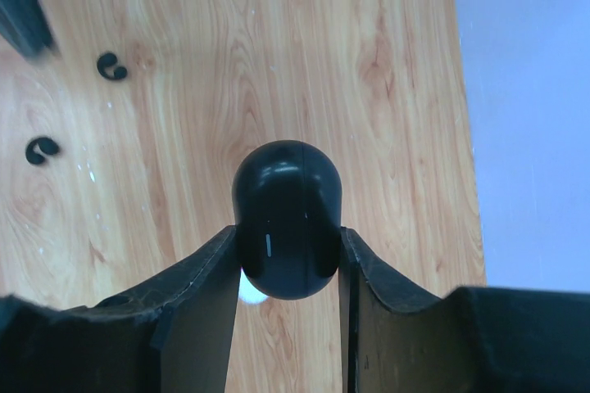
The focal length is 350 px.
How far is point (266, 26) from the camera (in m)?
0.397
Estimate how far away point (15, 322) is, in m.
0.037
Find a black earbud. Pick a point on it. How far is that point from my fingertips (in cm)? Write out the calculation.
Where the fingertips would meet: at (284, 237), depth ≈ 14.9 cm
Black earbud: at (107, 60), depth ≈ 33.1 cm
Ahead = object depth - fingertip depth = 33.1 - 14.9 = 18.2 cm
Right of the fingertips ≈ -17.5 cm
Down from the fingertips ≈ -14.5 cm
Distance = √(ahead² + right² + down²) = √(18.2² + (-17.5)² + (-14.5)²) = 29.1 cm
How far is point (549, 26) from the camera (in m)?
0.400
